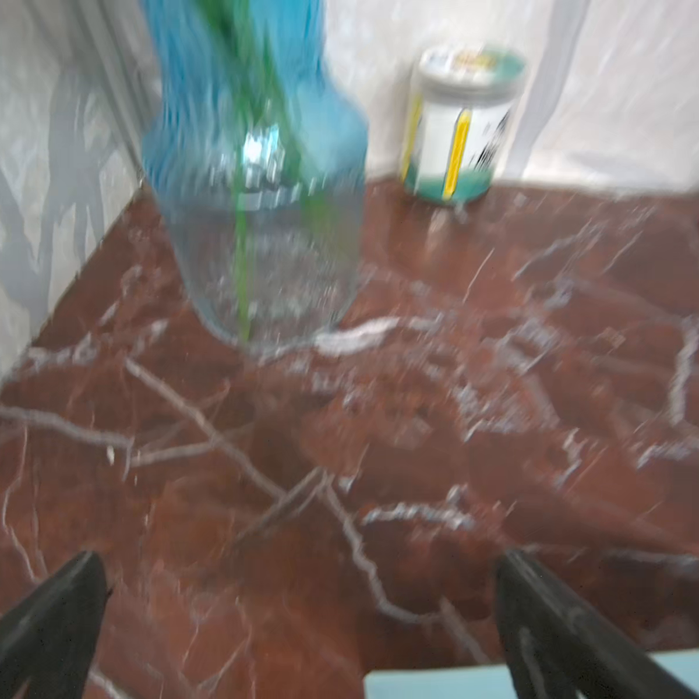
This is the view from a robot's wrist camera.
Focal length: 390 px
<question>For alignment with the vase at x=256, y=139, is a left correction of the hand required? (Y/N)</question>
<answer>Y</answer>
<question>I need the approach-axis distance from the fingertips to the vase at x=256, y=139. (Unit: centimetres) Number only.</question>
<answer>13.0</answer>
